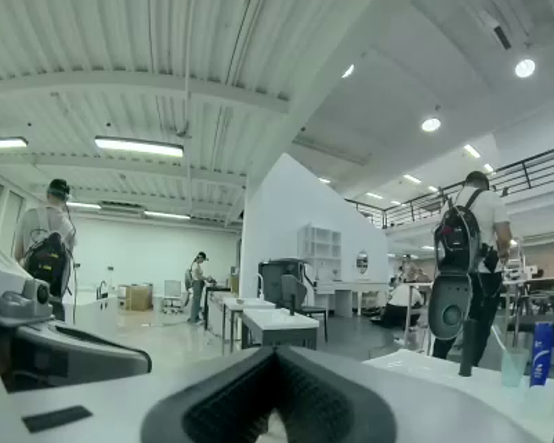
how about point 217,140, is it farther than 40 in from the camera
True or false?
true
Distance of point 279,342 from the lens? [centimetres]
114.7 cm
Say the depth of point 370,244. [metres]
4.827 m
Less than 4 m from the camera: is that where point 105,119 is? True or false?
true
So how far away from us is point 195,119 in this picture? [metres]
2.226 m
